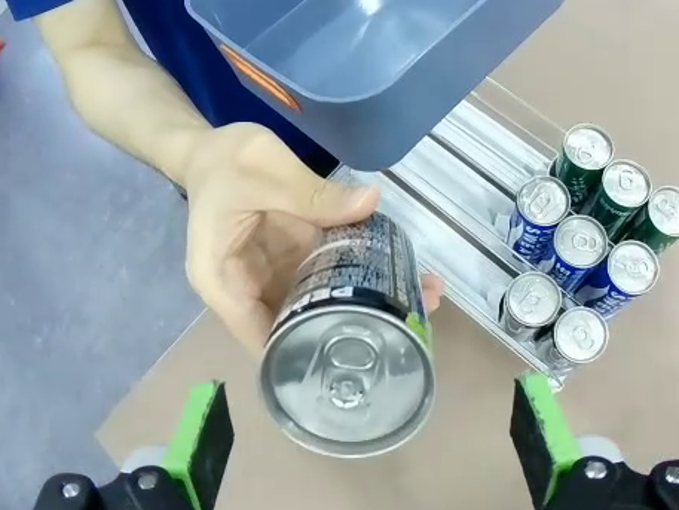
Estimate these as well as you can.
How far off is the black can at (348, 336) from whoever took this picture (cm)? Answer in a sentence. Measured from the camera, the black can at (348, 336) is 16.5 cm away.
what is distance of point (361, 140) to the camera
Report lengths in cm. Answer in a sentence. Looking through the camera, point (361, 140) is about 33.4 cm away.
So how far away from us is point (132, 359) in this picture (cm)? Answer in a sentence. The range from the camera to point (132, 359) is 163.6 cm.
